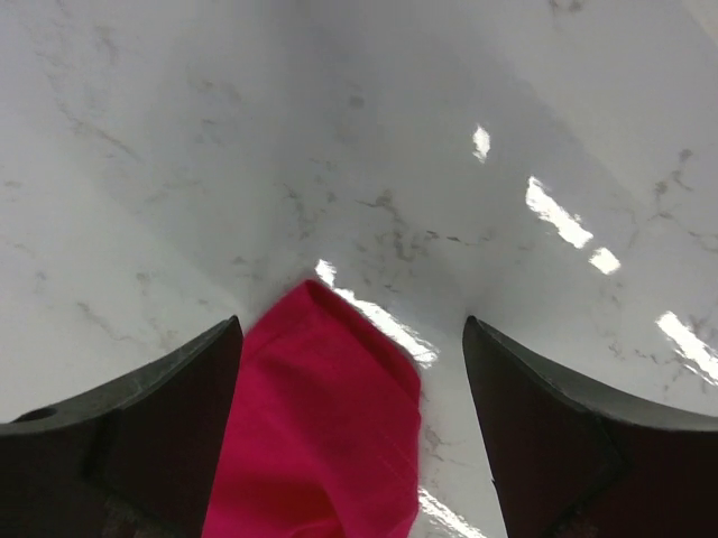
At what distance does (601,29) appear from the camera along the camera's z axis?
11.2 centimetres

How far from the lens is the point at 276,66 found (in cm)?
12.5

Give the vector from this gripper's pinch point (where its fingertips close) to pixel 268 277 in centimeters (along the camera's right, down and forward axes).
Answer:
(-2.9, -1.8, 0.5)

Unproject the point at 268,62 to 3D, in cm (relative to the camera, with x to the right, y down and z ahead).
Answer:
(-2.5, -6.0, 12.5)

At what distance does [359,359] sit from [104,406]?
0.092 metres

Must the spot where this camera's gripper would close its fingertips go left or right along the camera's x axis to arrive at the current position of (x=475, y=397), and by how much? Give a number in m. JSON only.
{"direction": "right", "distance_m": 0.039}

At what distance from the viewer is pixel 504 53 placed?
0.383 ft

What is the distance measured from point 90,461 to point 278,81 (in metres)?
0.105

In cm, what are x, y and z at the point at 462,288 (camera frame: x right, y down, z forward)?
(3.5, 0.6, 14.6)

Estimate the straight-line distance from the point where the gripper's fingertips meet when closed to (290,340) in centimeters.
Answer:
2.6

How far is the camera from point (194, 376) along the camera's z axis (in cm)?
10.6

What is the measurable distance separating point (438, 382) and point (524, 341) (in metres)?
0.035

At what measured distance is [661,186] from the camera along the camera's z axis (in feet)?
0.412

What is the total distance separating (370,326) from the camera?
157 mm

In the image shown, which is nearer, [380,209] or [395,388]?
[380,209]

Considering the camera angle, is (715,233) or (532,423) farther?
(715,233)

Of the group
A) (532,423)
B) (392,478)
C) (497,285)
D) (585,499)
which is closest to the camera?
(585,499)

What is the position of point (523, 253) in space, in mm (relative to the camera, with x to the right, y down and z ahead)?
(53, -5, 139)

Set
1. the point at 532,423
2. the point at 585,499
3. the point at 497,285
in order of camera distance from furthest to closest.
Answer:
the point at 497,285 > the point at 532,423 > the point at 585,499

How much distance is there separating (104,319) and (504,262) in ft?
0.496

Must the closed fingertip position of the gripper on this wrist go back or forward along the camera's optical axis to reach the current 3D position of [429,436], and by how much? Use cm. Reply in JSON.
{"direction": "forward", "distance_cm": 2.6}

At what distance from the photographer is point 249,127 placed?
0.133 metres

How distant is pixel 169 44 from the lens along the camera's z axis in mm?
126

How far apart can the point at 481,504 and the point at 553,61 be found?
17.3 centimetres

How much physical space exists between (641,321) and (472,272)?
2.29 inches

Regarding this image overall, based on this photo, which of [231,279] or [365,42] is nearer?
[365,42]

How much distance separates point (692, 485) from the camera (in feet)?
0.170
